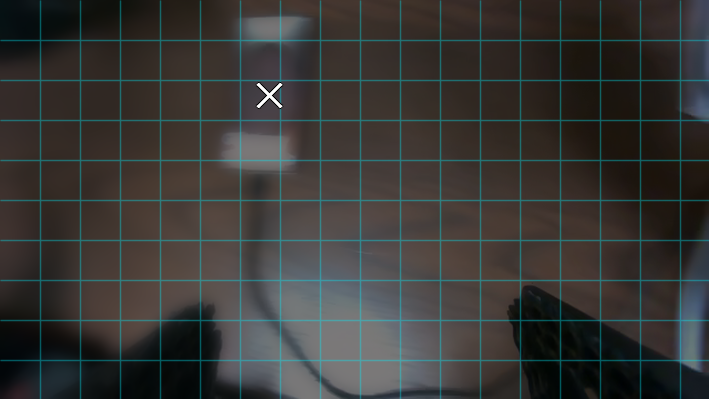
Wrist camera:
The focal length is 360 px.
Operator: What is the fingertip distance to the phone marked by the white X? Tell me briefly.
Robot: Around 31.2cm, I'd say.
